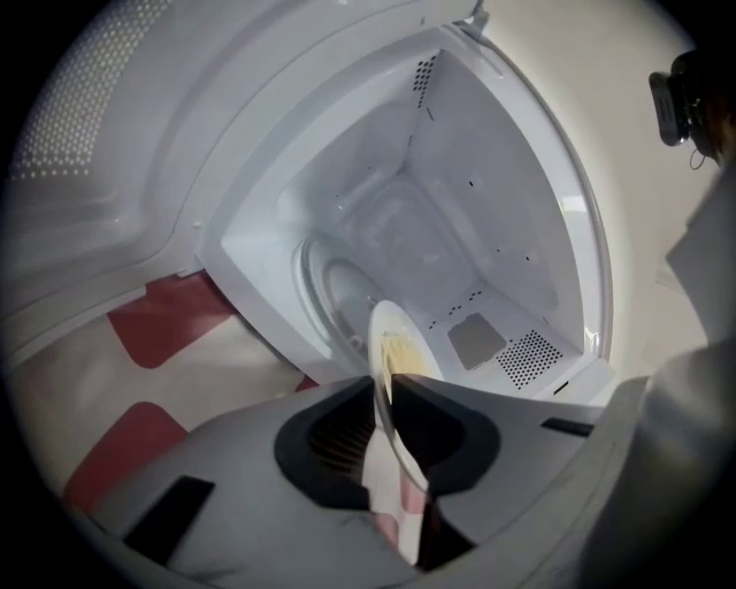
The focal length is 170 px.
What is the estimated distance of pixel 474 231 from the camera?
24.9cm

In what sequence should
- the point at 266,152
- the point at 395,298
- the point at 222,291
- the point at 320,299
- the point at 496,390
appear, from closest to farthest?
the point at 266,152 < the point at 222,291 < the point at 320,299 < the point at 496,390 < the point at 395,298

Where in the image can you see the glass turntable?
[332,287]

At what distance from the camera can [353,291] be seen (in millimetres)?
207

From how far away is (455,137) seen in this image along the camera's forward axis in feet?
0.419

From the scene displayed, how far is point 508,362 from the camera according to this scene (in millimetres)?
177

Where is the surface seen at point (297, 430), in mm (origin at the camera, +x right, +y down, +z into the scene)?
(-27, 49, 48)

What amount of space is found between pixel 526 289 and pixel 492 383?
13.6 cm

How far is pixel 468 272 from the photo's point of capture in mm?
341

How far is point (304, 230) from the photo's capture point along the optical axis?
0.186 m

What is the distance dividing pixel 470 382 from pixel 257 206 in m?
0.286

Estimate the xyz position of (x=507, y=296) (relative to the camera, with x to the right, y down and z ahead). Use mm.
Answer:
(225, 8, 254)

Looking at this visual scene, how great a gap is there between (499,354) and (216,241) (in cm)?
31.0

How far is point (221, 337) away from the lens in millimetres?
96

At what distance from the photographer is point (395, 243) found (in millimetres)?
334

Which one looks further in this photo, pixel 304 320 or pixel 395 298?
pixel 395 298

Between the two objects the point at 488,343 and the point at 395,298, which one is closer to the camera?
the point at 488,343

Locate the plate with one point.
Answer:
[398, 329]

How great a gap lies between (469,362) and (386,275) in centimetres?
22.3
